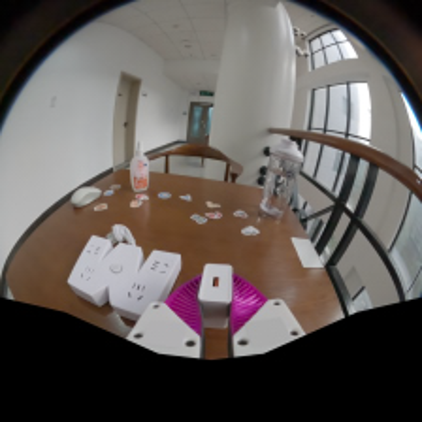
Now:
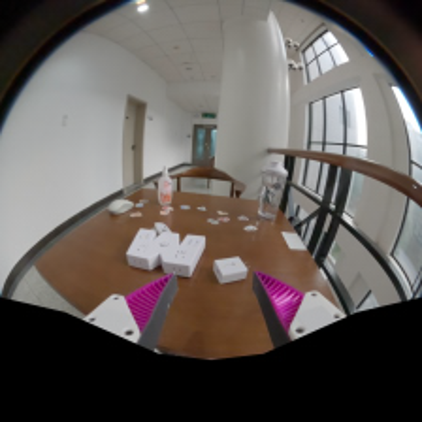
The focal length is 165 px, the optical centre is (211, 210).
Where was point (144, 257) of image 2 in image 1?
[86, 291]
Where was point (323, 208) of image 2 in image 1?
[337, 205]
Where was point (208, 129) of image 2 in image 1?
[205, 106]
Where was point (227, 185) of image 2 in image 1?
[221, 166]
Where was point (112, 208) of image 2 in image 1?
[74, 199]
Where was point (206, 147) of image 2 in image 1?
[202, 125]
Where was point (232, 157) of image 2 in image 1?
[229, 135]
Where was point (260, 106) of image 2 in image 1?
[263, 83]
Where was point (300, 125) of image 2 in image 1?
[301, 109]
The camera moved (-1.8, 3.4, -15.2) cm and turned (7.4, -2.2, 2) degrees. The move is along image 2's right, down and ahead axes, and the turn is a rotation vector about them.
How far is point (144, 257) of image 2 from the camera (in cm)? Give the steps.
Same point in image 1: (86, 291)
Lens distortion: too large to triangulate
Depth by eye: about 28.0 cm
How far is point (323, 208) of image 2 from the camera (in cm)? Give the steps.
Same point in image 1: (337, 205)
Lens distortion: too large to triangulate
Depth by eye: about 55.4 cm
